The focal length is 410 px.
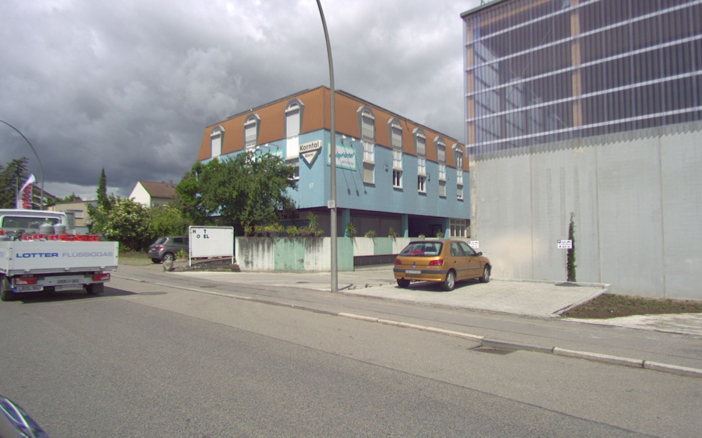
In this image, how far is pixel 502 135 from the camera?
73.4 ft

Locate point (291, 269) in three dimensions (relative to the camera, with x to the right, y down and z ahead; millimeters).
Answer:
(-3392, 2795, 23161)

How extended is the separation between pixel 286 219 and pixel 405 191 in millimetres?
9778

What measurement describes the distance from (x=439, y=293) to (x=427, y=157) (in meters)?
26.5

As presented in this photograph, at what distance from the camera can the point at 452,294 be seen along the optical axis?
1076 centimetres

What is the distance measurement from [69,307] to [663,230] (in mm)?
18151

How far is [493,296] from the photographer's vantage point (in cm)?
1014

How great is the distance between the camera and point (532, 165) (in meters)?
17.3

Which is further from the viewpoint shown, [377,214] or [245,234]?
[377,214]

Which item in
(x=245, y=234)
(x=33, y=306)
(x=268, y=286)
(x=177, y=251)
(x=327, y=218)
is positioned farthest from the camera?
(x=327, y=218)

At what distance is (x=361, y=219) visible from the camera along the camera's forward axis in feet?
109

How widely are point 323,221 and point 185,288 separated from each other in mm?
17212

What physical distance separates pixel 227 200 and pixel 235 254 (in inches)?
146

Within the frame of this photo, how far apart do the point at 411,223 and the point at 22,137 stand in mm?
32977

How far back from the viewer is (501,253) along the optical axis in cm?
1805

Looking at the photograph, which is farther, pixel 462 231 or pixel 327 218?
pixel 462 231

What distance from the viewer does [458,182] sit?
40.7 m

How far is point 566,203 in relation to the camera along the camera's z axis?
1646 centimetres

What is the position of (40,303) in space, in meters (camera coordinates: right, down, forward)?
(-7.11, 1.89, 9.18)

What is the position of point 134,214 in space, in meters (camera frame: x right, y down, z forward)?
(-18.73, -0.41, 34.88)

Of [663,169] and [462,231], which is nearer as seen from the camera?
[663,169]

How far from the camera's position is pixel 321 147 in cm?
2566

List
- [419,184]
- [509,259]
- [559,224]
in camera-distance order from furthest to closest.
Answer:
[419,184], [509,259], [559,224]
